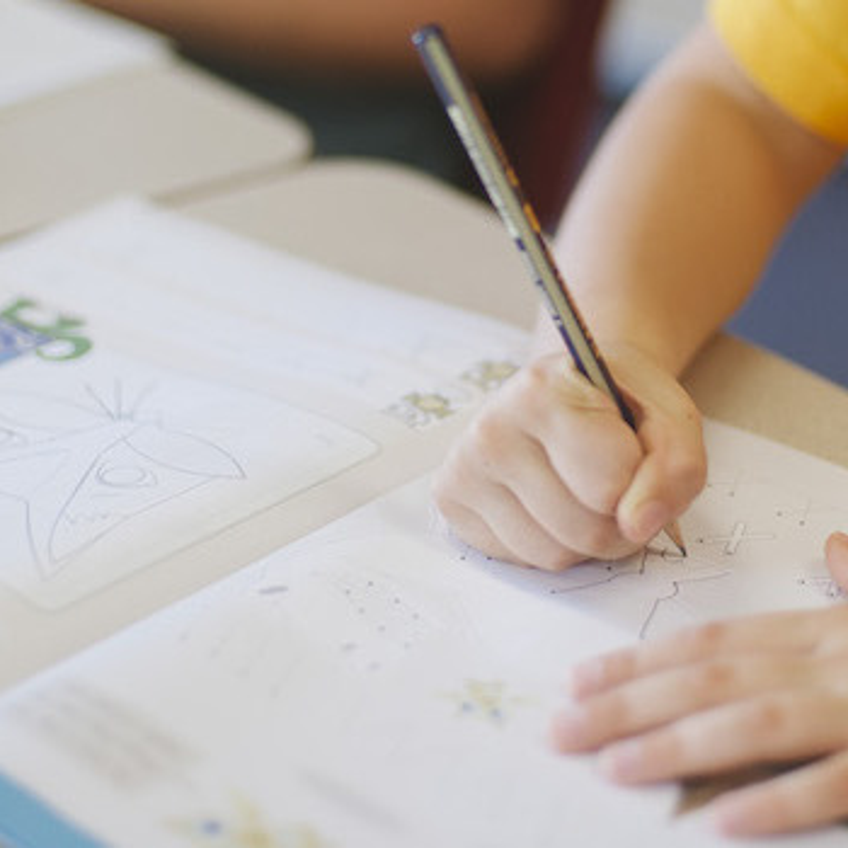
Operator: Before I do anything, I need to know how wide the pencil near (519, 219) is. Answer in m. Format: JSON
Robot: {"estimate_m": 0.008}
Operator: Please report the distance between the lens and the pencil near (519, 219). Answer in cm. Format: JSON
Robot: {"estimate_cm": 57.9}
